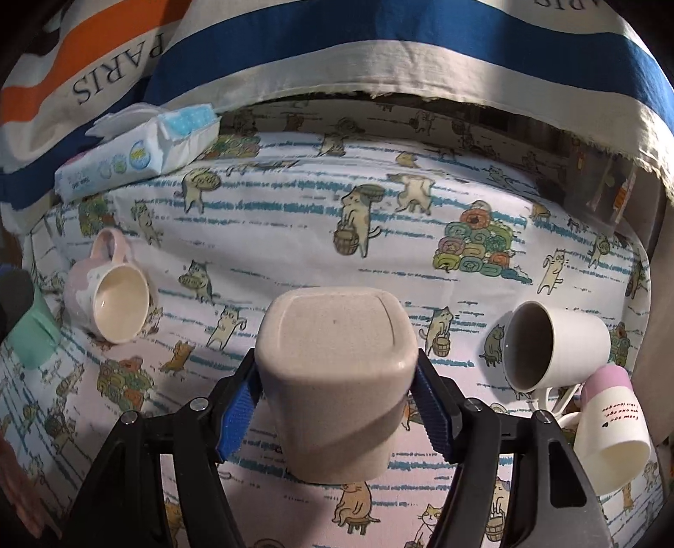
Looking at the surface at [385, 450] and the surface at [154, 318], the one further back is the surface at [154, 318].
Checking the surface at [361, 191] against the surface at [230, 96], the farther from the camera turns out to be the surface at [230, 96].
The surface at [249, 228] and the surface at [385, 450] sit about 17.8 cm from each other.
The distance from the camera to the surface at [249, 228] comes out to 19.3 cm.
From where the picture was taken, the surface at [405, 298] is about 22.0 cm away.
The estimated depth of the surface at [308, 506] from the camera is 11.1 cm.
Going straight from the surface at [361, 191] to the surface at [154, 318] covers 25.8 cm.
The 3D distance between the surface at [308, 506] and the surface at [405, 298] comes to 18.0 cm.
